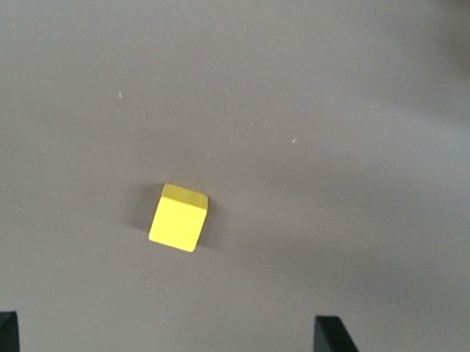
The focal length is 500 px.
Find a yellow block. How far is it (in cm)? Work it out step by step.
Location: (182, 207)
Edge pixels: (171, 245), (187, 190)
Span in pixels = sqrt((187 - 171)^2 + (245 - 190)^2) = 57 px
Actual span: about 6.0 cm
Depth = focal length * actual span / span in pixels = 500 * 6.0 / 57 = 52.6 cm
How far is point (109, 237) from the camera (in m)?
0.577
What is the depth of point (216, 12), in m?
0.514
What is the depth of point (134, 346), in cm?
61.1
